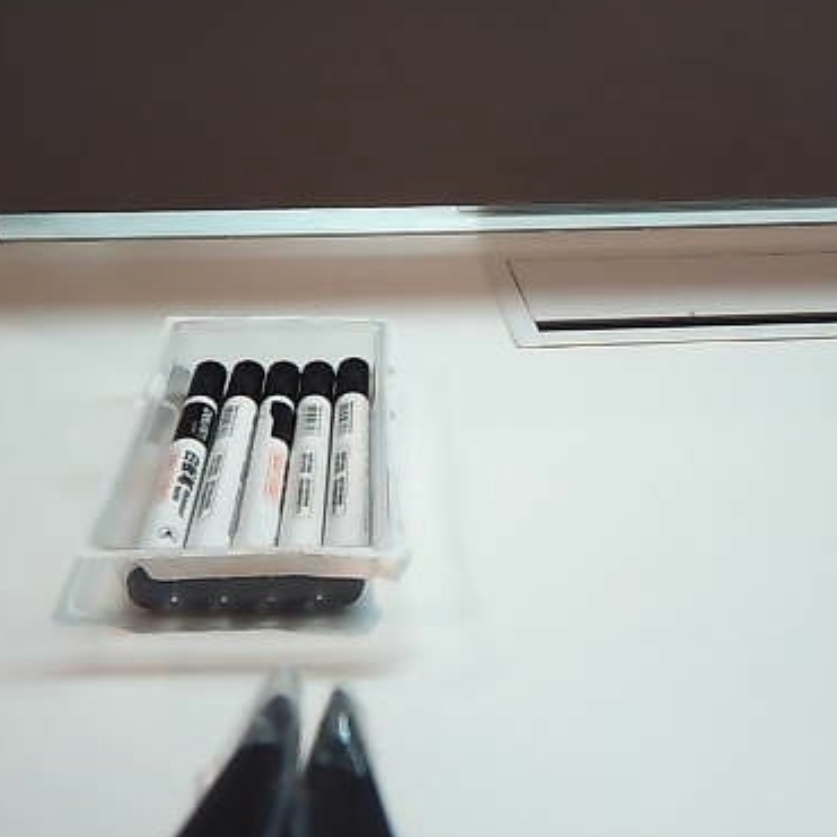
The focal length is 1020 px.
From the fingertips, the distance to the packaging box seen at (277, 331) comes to 39.9 cm.
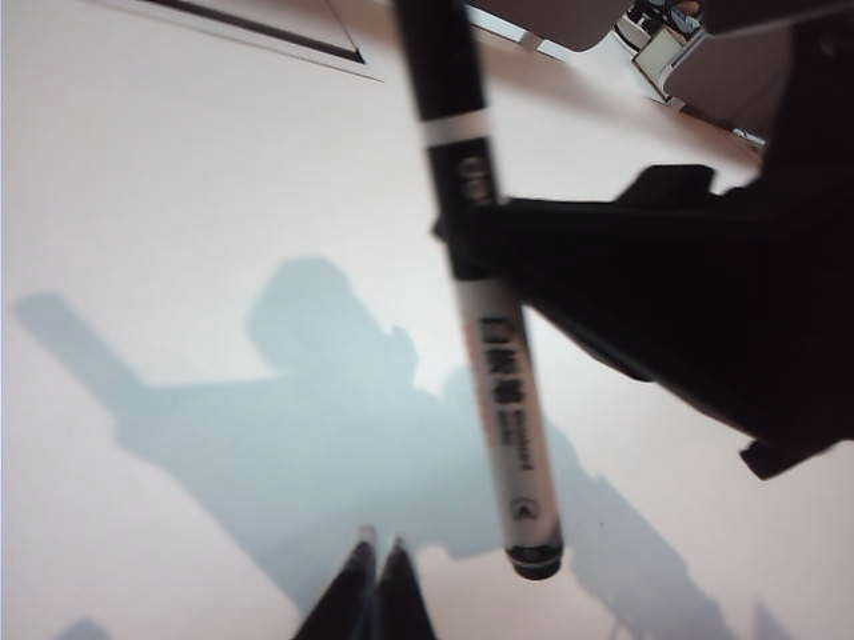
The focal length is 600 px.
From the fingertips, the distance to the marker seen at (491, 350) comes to 5.5 cm.
